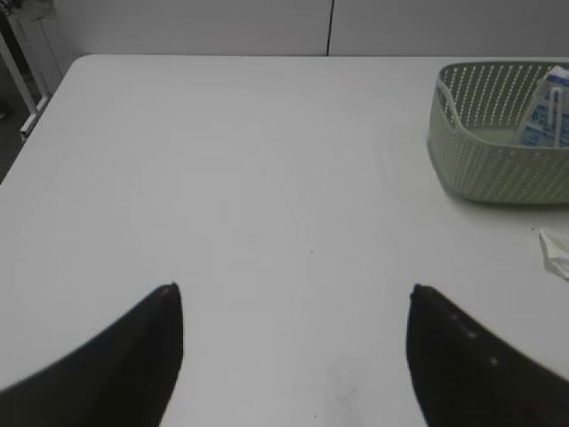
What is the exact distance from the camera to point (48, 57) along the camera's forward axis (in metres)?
0.67

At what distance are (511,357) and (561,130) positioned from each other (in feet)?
1.47

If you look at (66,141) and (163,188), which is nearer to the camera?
(163,188)

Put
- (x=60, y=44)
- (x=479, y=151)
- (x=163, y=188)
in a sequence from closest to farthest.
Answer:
1. (x=479, y=151)
2. (x=163, y=188)
3. (x=60, y=44)

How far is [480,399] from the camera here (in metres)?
0.08

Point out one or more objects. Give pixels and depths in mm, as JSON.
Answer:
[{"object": "basket", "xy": [489, 164], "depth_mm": 416}, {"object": "milk", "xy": [544, 116], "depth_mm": 460}]

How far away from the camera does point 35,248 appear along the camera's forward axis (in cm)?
41.7

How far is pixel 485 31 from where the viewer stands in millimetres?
677

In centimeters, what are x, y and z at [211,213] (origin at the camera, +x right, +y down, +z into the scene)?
(-7.6, 1.5, 45.2)

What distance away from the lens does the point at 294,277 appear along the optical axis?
398mm

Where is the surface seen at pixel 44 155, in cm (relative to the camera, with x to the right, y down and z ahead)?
(-27.7, -5.1, 50.9)

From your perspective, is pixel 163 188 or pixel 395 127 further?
pixel 395 127

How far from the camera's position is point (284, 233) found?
434mm

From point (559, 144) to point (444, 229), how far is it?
0.494 feet

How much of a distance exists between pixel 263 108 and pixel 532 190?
1.083 ft

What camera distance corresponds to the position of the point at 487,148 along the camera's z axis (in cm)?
40.3

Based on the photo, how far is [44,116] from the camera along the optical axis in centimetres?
55.9

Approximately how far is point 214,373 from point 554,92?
16.27 inches
